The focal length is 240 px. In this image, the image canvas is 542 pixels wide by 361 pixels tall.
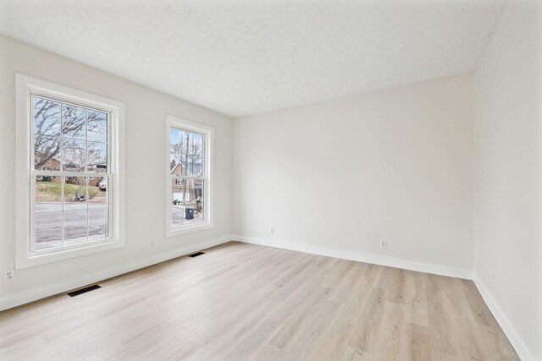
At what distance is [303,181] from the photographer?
14.6 ft

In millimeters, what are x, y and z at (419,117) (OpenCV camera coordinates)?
(2105, -888, 3469)

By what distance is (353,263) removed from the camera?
379 cm

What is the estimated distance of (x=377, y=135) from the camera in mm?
3775

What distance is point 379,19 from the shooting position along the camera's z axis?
7.00 ft

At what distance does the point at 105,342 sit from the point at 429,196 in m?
3.92

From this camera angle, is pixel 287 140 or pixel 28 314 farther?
pixel 287 140

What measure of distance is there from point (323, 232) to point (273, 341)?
2517 mm

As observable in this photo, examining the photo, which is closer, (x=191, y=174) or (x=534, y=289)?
(x=534, y=289)

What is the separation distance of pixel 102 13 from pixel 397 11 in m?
2.48

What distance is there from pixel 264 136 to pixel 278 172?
79 cm

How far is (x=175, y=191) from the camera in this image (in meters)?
4.21

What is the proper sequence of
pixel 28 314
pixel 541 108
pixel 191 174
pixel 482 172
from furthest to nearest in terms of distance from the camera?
pixel 191 174
pixel 482 172
pixel 28 314
pixel 541 108

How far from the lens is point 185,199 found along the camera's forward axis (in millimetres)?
4414

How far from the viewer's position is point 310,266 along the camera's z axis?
3.65 metres

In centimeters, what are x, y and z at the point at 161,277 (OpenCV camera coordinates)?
(-143, 127, 319)

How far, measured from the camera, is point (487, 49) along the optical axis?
8.38 ft

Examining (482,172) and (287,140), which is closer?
(482,172)

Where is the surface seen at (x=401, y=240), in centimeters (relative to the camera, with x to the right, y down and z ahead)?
(191, 88, 358)

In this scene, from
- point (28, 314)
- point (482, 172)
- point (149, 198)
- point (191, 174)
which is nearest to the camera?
point (28, 314)

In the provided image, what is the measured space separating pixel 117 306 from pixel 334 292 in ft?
7.51

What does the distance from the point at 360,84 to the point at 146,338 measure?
3860 mm

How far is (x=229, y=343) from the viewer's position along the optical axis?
6.19 ft
